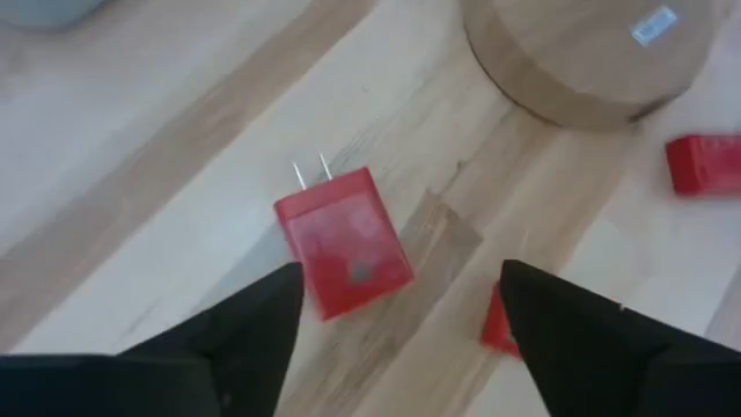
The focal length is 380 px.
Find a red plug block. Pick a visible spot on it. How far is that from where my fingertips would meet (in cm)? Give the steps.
Where the fingertips would meet: pixel (407, 277), depth: about 11.0 cm
Red plug block: pixel (703, 155), depth: about 21.7 cm
Forward = object depth - fingertip depth = 21.7 - 11.0 = 10.7 cm
Right of the fingertips: about 18.3 cm
Down from the fingertips: about -5.2 cm
Total distance = sqrt(forward^2 + right^2 + down^2) = sqrt(10.7^2 + 18.3^2 + (-5.2)^2) = 21.8 cm
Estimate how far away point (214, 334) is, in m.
0.063
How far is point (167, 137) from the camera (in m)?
0.189
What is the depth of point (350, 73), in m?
0.211
